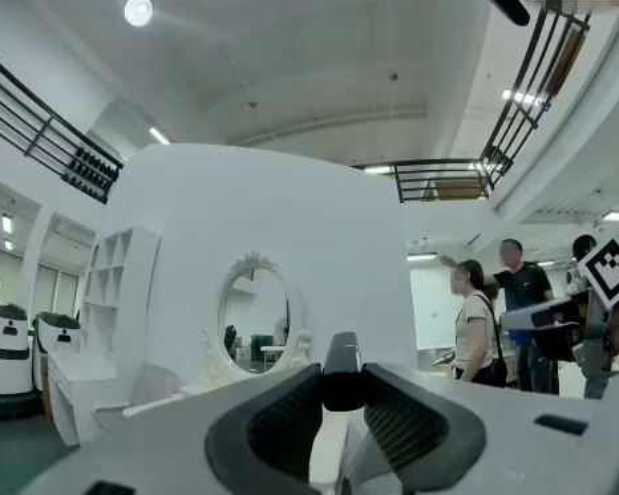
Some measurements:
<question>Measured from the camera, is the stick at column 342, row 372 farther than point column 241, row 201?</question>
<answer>Nope</answer>
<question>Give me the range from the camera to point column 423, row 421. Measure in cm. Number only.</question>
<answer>4.9</answer>
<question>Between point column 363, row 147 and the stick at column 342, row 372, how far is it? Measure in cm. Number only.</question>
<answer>592.0</answer>
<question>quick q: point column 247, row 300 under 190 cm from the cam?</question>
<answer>Yep</answer>
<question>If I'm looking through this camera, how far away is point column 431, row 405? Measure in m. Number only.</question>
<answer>0.049</answer>
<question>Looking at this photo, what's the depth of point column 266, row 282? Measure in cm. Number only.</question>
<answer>110.6</answer>
